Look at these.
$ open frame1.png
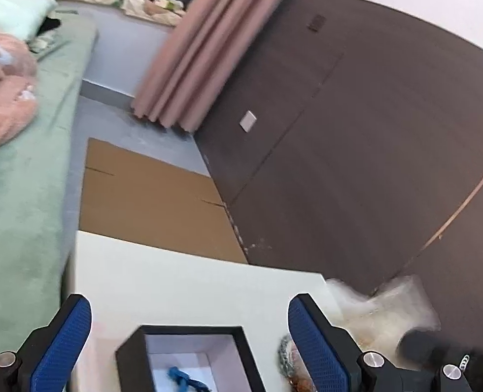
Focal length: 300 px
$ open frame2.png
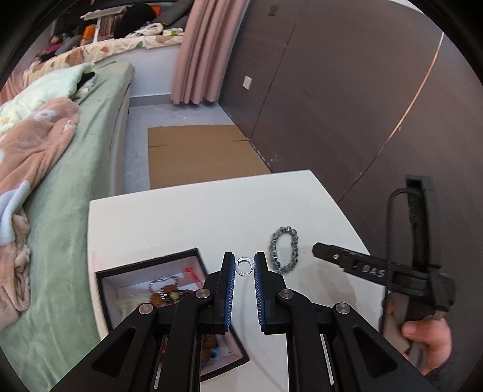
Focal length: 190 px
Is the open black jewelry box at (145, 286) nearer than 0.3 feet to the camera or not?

no

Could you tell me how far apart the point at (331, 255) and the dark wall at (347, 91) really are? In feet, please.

2.3 feet or so.

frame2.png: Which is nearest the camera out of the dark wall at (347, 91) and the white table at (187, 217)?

Pretty sure it's the white table.

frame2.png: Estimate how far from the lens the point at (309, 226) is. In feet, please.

Maybe 1.0 feet.

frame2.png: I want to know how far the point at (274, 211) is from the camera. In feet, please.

1.0 feet, roughly.

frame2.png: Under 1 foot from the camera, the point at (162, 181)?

no

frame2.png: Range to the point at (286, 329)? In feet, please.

Looks like 0.2 feet.

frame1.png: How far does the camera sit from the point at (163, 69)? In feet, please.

Looks like 4.7 feet.

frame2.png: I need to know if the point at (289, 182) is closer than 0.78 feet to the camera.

no

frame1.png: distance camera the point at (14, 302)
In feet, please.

Around 0.6 feet.

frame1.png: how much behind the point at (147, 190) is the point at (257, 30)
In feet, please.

Something like 1.0 feet.

